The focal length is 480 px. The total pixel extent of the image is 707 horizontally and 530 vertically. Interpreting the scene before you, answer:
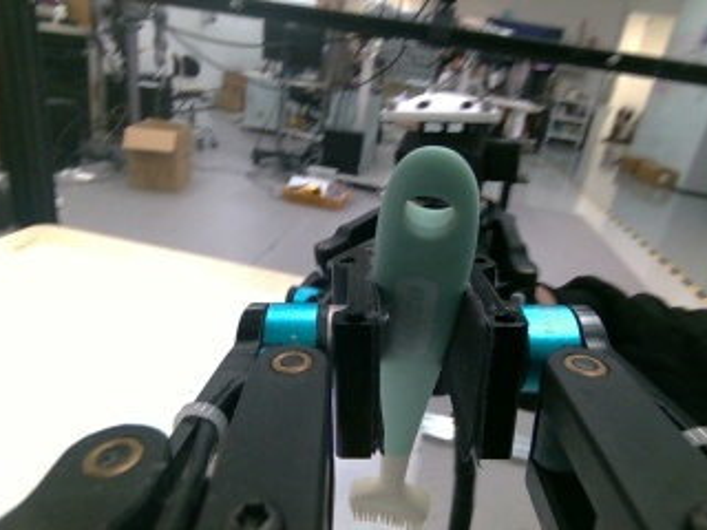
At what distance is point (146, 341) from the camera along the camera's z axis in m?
0.460

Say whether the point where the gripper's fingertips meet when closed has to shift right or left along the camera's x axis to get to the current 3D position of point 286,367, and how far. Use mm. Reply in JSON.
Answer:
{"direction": "left", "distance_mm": 21}

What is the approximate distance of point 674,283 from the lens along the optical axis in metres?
2.677

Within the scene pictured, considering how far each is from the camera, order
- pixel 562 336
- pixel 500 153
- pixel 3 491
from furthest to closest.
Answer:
1. pixel 3 491
2. pixel 500 153
3. pixel 562 336

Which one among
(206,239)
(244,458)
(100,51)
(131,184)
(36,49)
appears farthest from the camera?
(100,51)

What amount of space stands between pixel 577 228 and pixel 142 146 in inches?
115.71

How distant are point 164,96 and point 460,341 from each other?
3.894 meters

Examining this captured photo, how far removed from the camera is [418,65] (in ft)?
11.479

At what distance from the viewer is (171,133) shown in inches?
108.35

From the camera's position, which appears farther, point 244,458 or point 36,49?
point 36,49

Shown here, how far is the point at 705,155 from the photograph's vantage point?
14.308 feet

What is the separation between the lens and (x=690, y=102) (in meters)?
4.422

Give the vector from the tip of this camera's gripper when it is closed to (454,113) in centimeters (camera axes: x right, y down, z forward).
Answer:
(3.4, -7.7, 10.6)

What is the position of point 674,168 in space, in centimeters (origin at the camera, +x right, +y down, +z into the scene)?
(312.9, -93.6, 457.2)

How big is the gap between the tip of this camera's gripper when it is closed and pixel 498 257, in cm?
12.7

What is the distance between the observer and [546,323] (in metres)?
0.081

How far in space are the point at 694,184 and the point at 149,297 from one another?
5.317 metres

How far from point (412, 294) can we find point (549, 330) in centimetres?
2.6

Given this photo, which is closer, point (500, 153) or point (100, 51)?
point (500, 153)

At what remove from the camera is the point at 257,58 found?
13.061 feet

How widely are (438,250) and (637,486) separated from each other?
0.160 ft

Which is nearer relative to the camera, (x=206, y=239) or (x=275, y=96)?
(x=206, y=239)

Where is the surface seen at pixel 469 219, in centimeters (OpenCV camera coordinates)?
(2.1, -0.8, 8.5)

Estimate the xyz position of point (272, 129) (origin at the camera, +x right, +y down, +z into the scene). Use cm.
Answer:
(-69.6, -117.8, 416.3)

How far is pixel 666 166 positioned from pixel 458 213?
559.3cm

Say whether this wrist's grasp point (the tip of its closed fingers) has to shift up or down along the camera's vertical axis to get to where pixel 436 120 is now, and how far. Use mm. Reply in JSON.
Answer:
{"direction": "up", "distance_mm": 75}

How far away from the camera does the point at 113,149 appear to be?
3.306 meters
